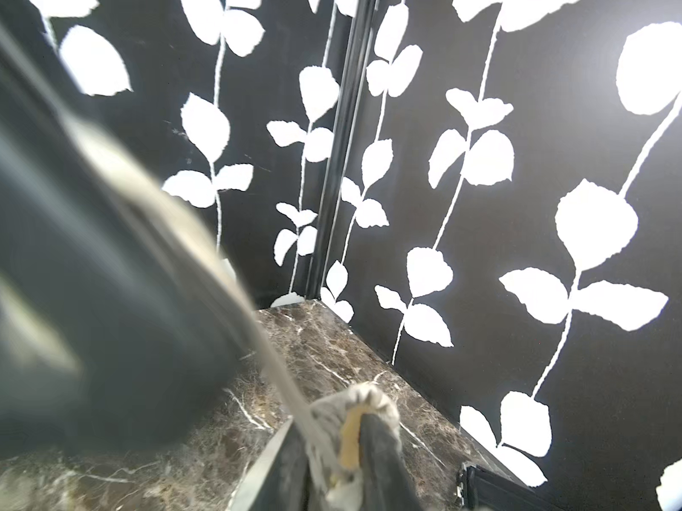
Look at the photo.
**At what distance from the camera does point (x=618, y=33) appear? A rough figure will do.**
35 cm.

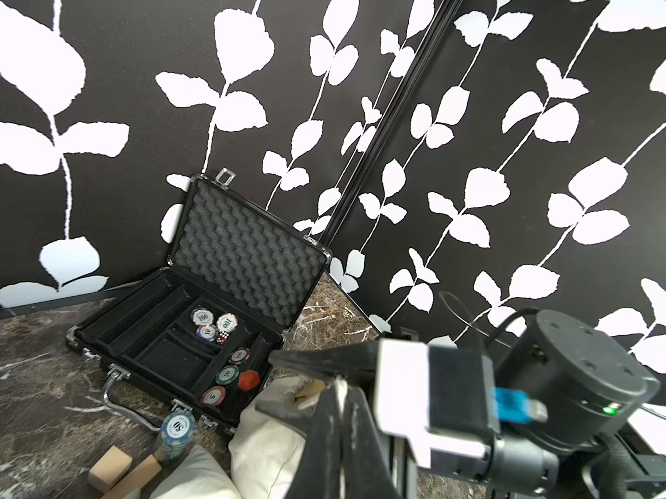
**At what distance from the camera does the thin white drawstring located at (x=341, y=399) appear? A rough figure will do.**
9 cm.

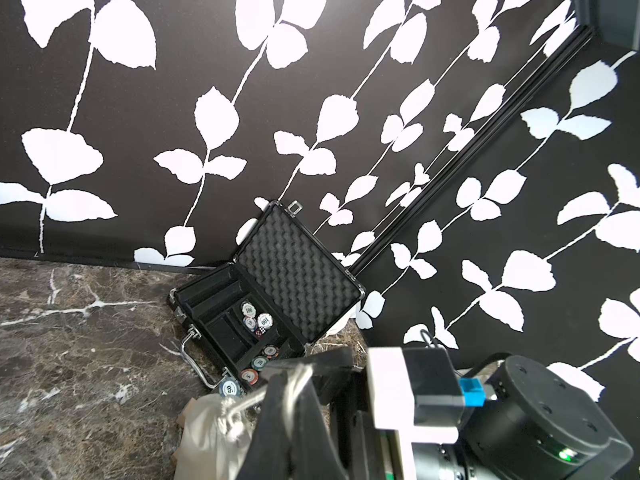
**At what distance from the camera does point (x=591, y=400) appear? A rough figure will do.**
21 cm.

